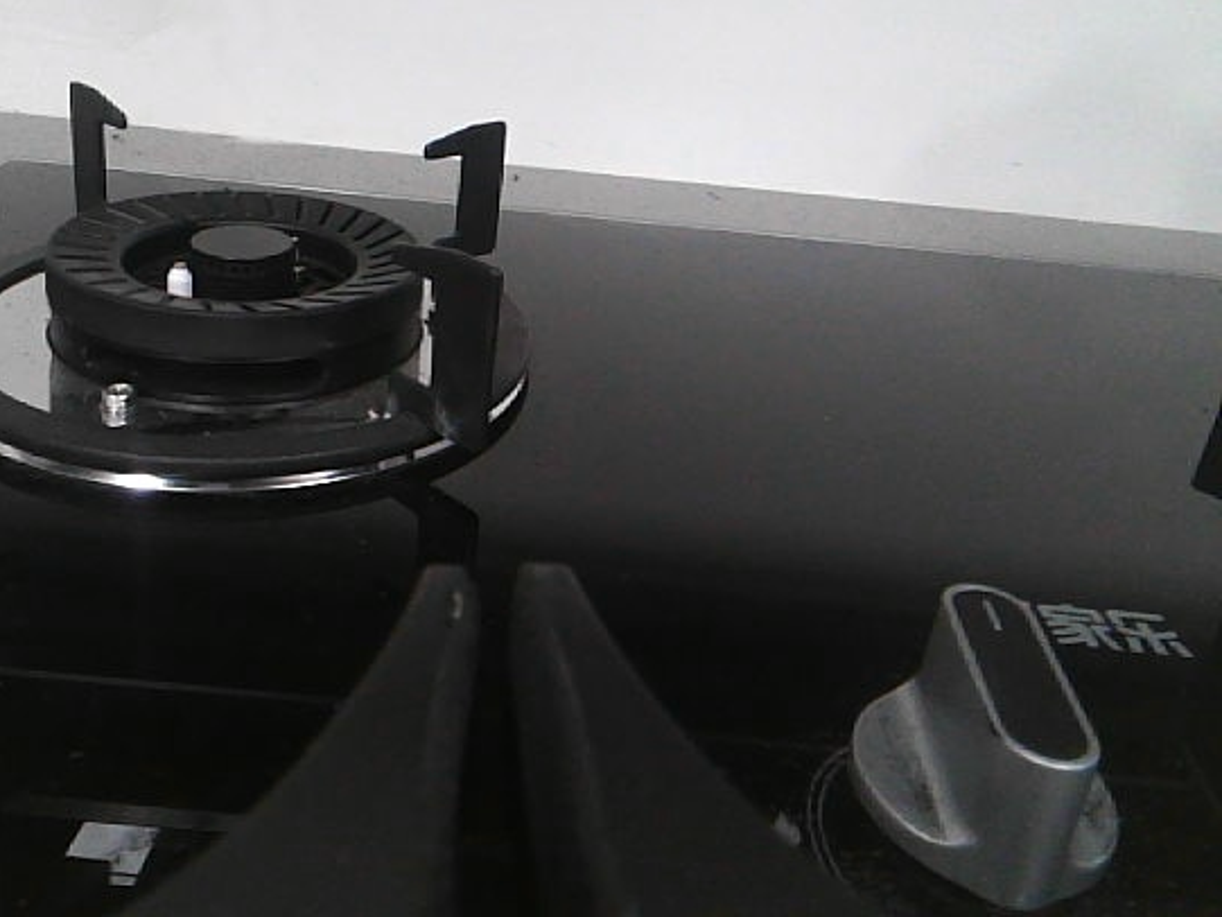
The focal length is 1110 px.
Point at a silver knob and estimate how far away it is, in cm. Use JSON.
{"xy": [974, 760], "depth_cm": 18.1}
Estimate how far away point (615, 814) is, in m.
0.072
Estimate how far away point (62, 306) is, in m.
0.298
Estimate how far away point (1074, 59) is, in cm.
56.3
